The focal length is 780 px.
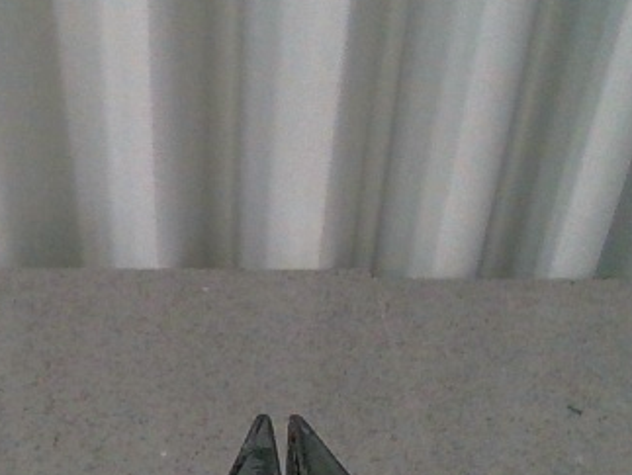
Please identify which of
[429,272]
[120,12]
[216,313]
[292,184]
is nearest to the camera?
[120,12]

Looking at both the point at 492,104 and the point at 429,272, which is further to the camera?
the point at 429,272

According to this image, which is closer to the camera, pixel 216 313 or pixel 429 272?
pixel 216 313

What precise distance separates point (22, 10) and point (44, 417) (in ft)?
0.955

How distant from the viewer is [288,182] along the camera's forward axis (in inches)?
24.93

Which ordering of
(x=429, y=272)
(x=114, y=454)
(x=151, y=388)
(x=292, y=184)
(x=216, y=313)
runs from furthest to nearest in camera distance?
(x=429, y=272)
(x=292, y=184)
(x=216, y=313)
(x=151, y=388)
(x=114, y=454)

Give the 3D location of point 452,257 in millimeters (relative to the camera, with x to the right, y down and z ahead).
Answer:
(111, 17, 671)

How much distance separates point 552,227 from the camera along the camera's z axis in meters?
0.677

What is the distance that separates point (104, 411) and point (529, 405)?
27.4cm

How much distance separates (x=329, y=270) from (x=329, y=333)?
87mm

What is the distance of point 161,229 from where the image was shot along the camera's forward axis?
62.5cm

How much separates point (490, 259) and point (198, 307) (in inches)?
10.44

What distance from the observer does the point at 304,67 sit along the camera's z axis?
57.9 cm

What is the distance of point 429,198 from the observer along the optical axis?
65.6 cm

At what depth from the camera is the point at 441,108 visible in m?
0.619

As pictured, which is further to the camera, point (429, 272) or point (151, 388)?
point (429, 272)

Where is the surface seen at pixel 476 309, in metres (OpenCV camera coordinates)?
(0.120, 0.056, 0.620)

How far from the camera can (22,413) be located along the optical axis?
18.57 inches

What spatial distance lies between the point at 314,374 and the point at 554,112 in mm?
289

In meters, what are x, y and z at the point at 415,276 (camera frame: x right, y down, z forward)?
(0.084, 0.034, 0.695)

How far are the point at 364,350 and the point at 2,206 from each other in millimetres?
308

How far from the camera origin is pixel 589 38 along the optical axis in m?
0.607

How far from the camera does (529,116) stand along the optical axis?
64.3 centimetres
